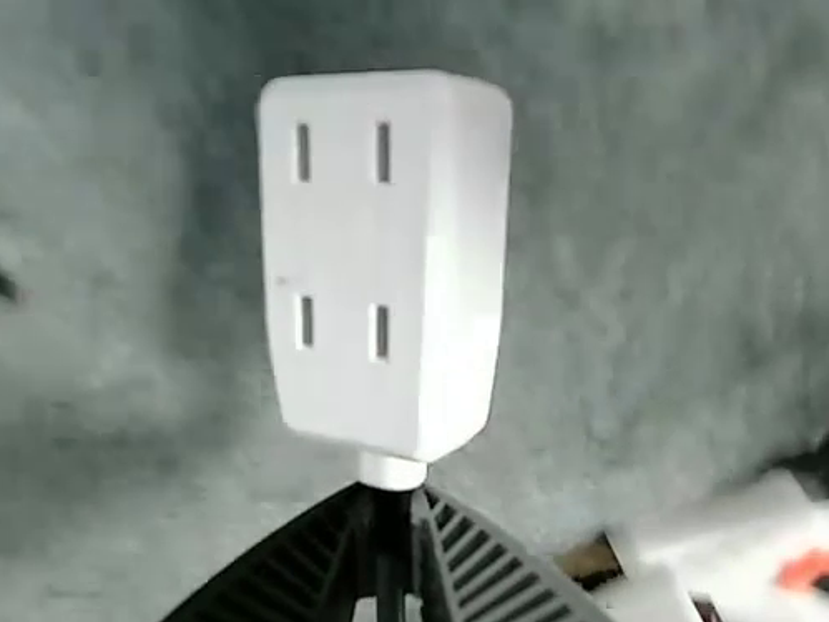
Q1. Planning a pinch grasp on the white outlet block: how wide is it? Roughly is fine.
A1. 33 millimetres

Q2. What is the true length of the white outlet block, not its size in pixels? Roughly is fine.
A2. 61 millimetres

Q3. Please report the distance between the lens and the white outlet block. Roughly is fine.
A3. 96 millimetres

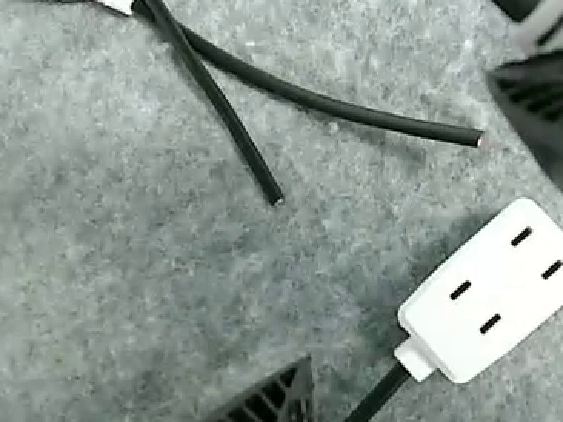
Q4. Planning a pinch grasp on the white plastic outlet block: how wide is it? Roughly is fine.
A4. 28 millimetres

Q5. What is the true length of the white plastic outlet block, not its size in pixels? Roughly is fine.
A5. 55 millimetres

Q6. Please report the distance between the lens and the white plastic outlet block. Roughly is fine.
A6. 184 millimetres

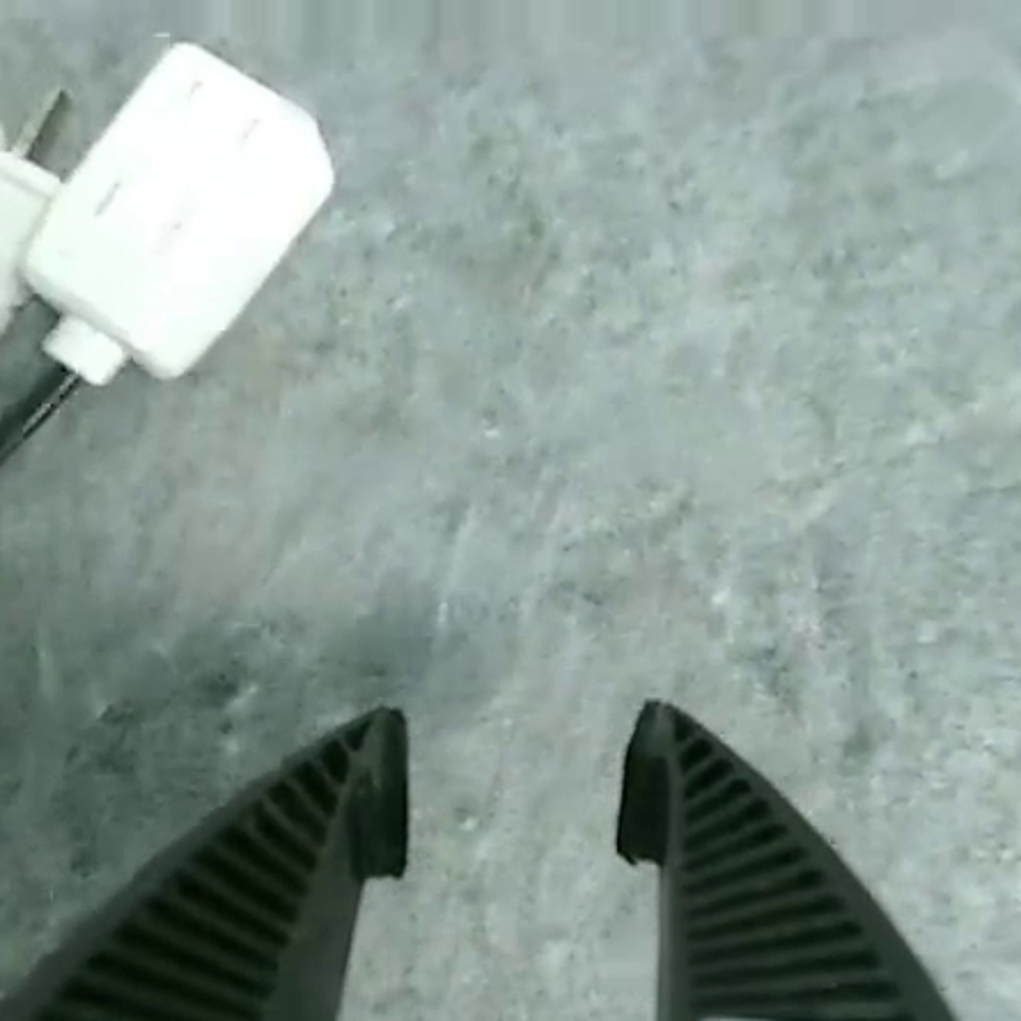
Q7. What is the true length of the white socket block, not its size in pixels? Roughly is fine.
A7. 48 millimetres

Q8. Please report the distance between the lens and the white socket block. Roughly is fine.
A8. 165 millimetres

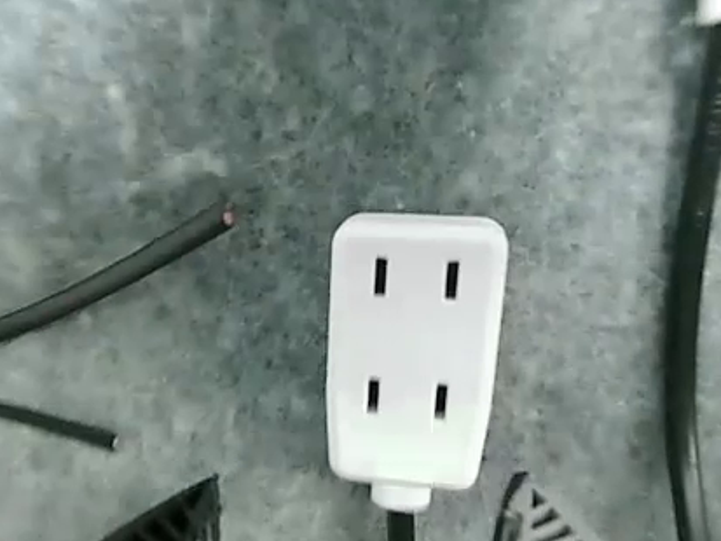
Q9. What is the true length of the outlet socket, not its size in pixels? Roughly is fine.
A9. 48 millimetres

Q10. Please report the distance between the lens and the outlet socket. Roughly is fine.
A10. 138 millimetres

